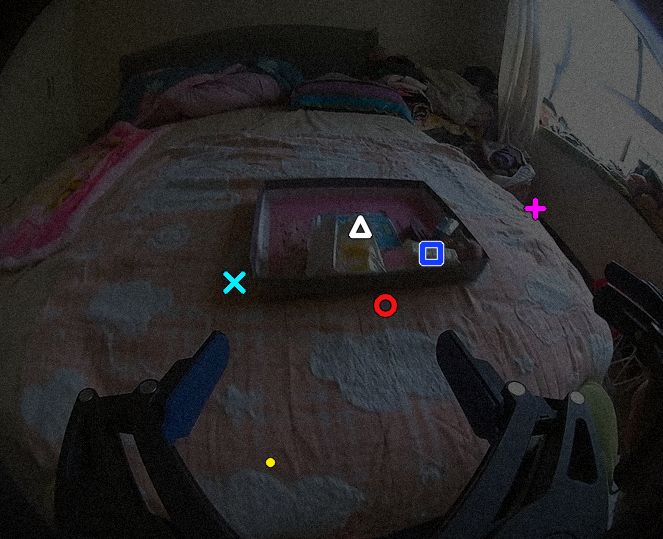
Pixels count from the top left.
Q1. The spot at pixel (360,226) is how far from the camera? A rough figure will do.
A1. It's 342 mm away.

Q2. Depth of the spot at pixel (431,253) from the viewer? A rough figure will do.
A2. It's 295 mm away.

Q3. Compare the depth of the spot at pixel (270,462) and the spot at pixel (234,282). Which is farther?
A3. The spot at pixel (234,282) is deeper.

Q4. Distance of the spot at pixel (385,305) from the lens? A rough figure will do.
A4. The depth is 282 mm.

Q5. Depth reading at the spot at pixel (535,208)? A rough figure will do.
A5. That's 1389 mm.

